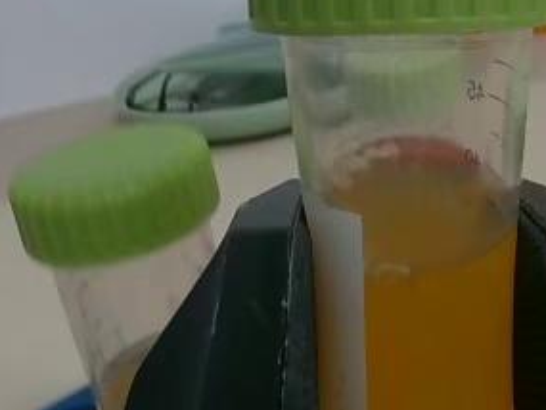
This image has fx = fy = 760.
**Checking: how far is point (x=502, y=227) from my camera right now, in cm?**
The camera is 7.8 cm from point (x=502, y=227).

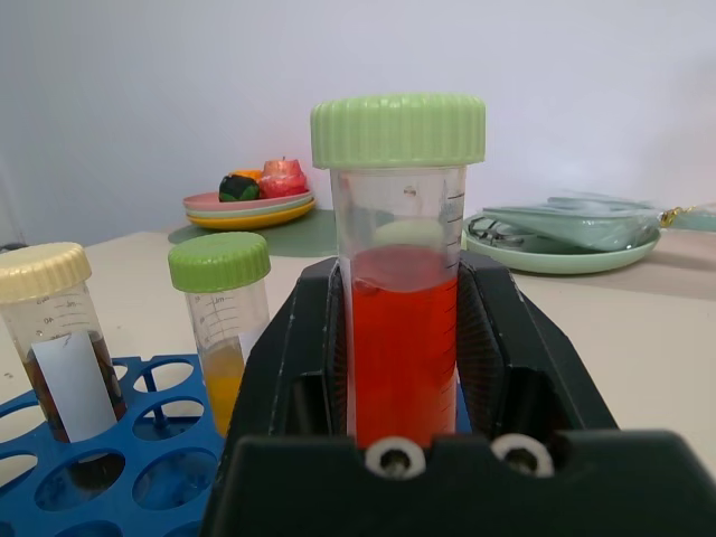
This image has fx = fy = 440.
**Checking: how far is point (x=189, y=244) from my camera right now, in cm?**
The camera is 15.4 cm from point (x=189, y=244).

